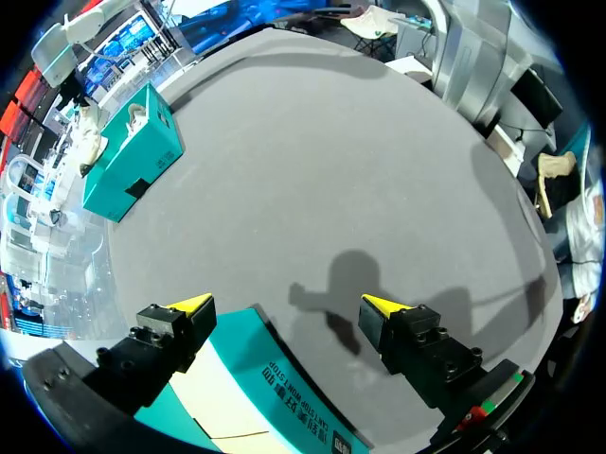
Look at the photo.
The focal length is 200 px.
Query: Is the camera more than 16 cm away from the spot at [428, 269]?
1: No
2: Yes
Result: 2: Yes
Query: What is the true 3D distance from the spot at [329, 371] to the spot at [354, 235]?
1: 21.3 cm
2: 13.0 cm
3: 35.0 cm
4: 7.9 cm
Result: 1: 21.3 cm
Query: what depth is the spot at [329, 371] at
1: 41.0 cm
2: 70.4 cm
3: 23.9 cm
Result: 3: 23.9 cm
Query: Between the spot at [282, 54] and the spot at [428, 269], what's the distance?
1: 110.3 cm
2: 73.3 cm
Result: 2: 73.3 cm
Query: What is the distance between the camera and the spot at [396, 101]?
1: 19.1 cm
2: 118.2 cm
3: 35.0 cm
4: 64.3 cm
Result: 3: 35.0 cm
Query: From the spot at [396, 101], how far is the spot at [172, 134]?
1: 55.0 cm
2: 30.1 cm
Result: 1: 55.0 cm
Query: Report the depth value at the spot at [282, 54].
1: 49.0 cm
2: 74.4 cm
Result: 1: 49.0 cm
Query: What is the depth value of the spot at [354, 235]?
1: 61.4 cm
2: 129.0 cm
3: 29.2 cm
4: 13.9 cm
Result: 3: 29.2 cm
